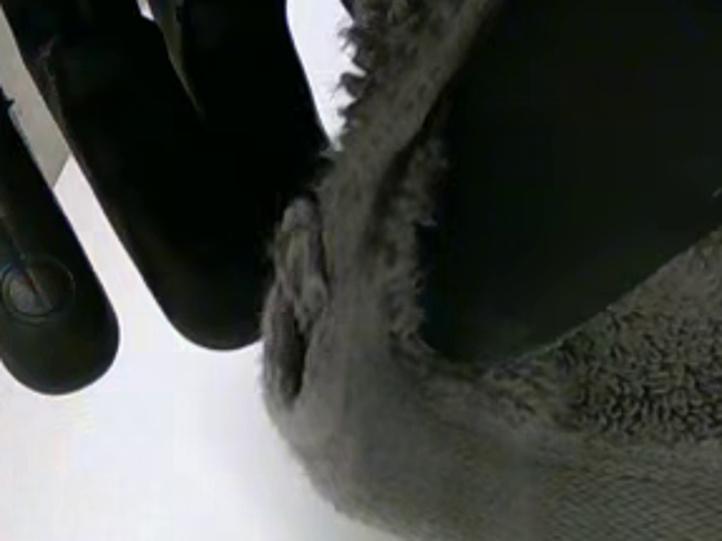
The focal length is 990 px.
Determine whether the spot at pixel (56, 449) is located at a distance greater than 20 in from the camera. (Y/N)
N
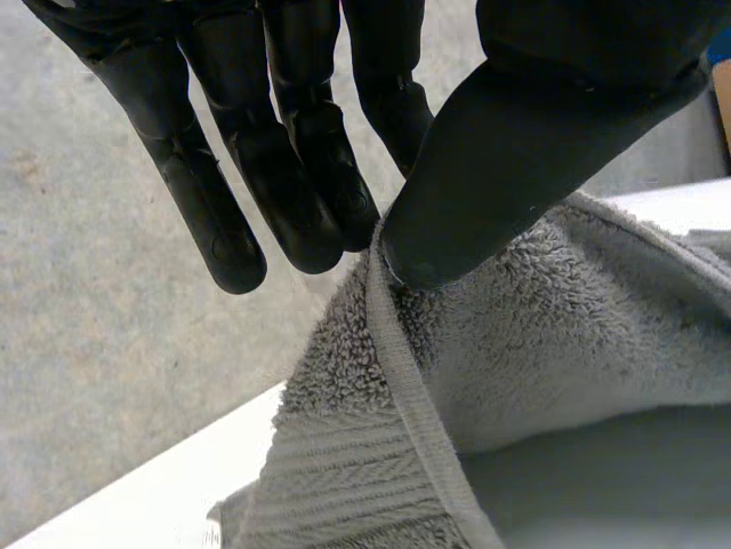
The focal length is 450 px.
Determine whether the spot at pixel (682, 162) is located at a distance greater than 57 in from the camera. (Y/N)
N
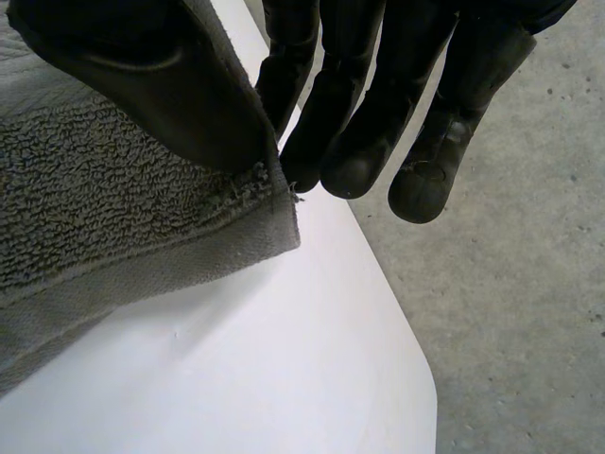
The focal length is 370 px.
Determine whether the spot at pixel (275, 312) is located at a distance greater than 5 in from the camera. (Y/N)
Y
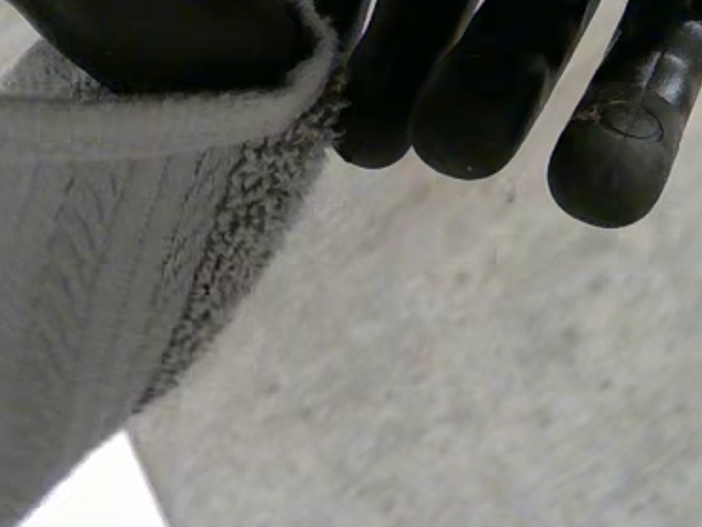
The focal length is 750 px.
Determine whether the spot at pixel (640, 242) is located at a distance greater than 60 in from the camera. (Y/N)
N
